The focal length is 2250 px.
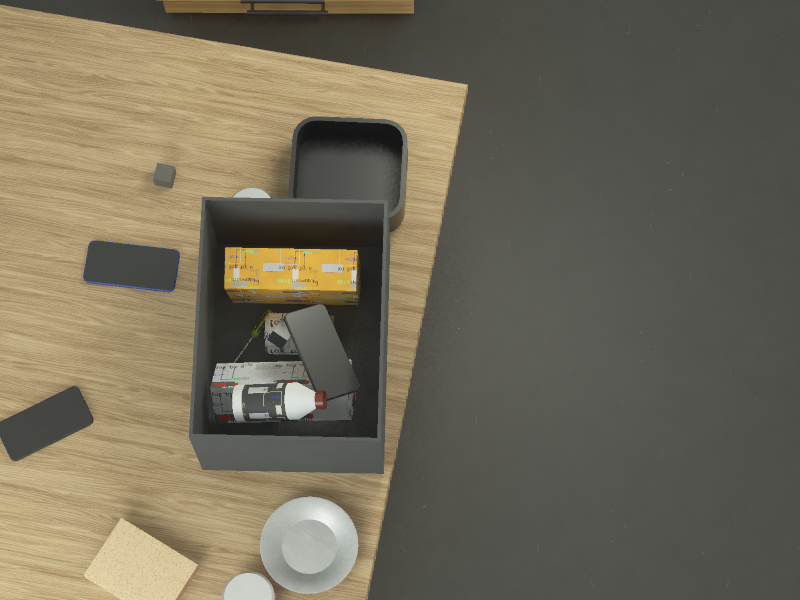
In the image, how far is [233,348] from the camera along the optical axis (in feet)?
12.38

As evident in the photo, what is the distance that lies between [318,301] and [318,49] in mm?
983

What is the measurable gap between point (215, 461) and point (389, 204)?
54.7 cm

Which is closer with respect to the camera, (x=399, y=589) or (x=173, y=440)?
(x=173, y=440)

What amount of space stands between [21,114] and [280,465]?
0.79m

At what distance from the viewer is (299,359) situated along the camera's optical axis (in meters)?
3.77

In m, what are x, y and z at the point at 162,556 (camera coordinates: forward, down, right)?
(3.642, 0.416, -0.385)

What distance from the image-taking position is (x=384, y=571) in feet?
14.00

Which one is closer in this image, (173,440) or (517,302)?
(173,440)

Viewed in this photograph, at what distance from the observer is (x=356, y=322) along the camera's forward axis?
3.79 meters

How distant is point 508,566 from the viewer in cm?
426.8

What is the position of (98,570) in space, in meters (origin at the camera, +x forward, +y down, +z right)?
(3.637, 0.438, -0.488)

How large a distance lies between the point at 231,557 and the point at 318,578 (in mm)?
148

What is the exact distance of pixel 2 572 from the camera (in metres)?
3.67

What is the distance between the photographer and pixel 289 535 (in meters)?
3.67

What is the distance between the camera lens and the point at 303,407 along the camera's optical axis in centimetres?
352.8

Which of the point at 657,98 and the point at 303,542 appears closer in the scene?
the point at 303,542
